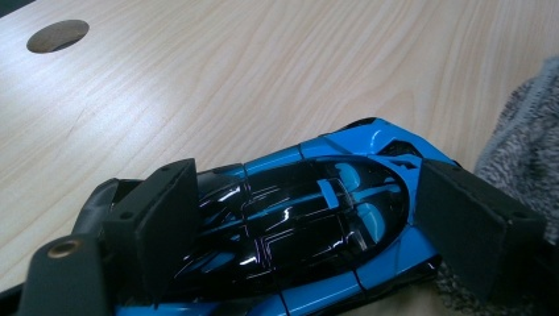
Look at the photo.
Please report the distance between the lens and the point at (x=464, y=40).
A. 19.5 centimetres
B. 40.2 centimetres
A
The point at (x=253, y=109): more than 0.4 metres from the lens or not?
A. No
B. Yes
A
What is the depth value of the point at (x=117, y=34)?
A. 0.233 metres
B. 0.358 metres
A
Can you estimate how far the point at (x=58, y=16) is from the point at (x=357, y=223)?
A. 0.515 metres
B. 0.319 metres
B
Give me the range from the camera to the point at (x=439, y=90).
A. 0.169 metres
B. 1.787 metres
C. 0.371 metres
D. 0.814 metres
A
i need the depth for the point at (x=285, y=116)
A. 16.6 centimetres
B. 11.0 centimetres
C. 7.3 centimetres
A
